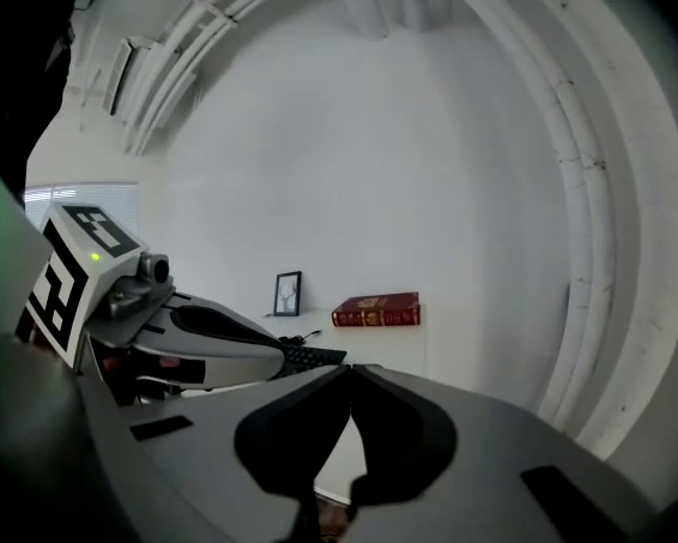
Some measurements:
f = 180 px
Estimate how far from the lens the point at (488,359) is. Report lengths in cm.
The point at (488,359) sits about 52.0 centimeters away.
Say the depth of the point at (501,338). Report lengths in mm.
Somewhere near 491 millimeters.
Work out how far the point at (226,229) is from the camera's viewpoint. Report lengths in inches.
Looks like 41.5 inches.
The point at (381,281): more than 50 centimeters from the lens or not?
yes
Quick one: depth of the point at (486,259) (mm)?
491 millimeters from the camera.
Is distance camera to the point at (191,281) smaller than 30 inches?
no
